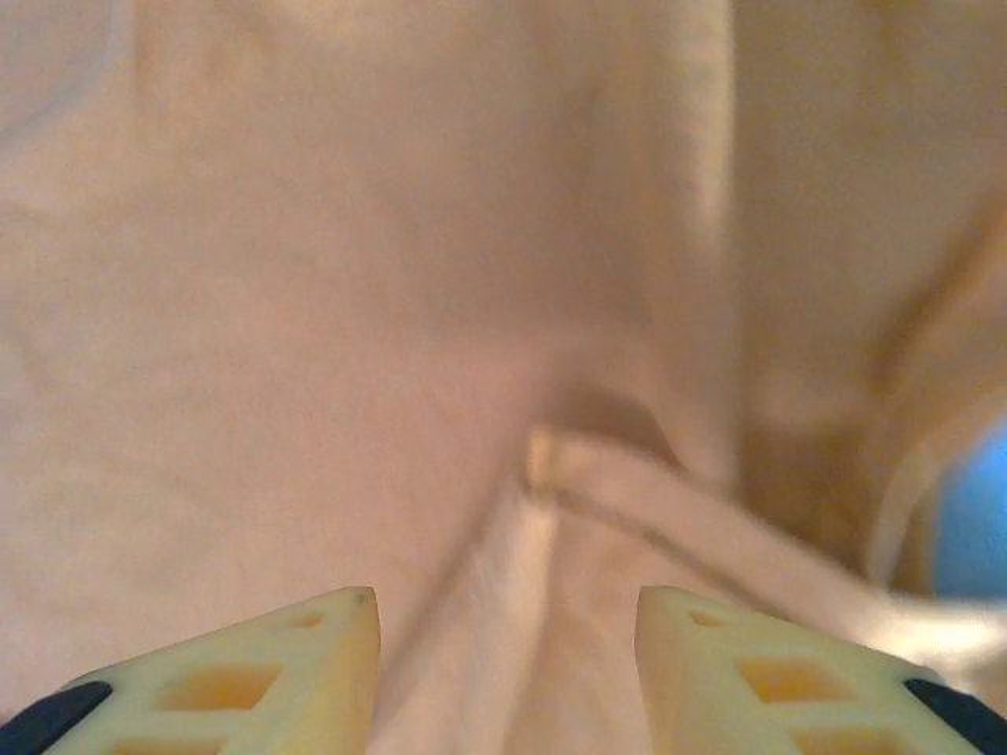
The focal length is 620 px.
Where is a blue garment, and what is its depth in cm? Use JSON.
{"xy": [970, 557], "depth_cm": 13.5}
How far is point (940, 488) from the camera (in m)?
0.136
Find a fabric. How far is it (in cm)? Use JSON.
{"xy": [334, 244], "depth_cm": 16.3}
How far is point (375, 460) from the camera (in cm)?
16.6
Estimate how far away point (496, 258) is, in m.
0.154
